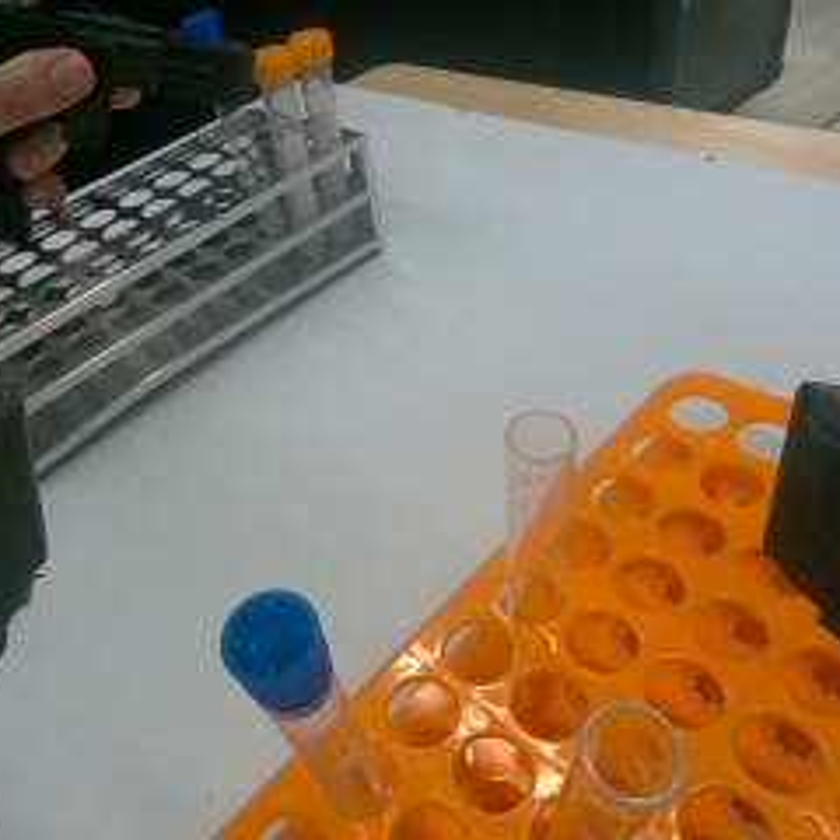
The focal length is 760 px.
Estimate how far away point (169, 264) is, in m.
0.38
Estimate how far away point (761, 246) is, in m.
0.39
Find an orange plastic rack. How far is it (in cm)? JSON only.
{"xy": [687, 631], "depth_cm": 19.2}
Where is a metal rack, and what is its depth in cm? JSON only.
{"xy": [8, 306], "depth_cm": 33.8}
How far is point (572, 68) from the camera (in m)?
1.45
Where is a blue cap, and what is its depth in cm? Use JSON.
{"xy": [274, 649], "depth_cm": 12.6}
